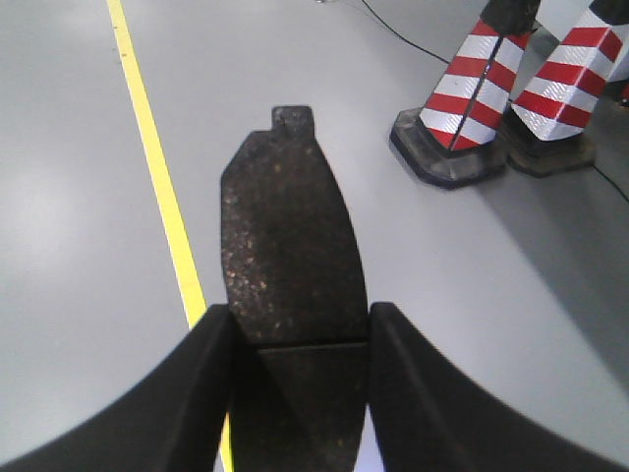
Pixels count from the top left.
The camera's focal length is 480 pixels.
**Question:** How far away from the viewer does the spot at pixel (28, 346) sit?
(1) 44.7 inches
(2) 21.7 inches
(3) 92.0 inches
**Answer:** 1

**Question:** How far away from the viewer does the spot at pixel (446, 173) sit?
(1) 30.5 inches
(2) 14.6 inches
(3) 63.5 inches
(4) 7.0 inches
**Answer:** 3

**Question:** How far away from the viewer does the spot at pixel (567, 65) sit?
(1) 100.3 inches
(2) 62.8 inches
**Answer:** 2

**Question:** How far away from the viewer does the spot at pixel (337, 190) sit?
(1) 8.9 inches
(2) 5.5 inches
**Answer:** 2

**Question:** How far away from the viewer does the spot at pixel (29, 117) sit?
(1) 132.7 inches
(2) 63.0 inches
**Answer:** 2

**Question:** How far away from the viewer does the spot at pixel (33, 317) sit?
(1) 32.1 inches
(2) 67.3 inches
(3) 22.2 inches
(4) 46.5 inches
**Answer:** 4

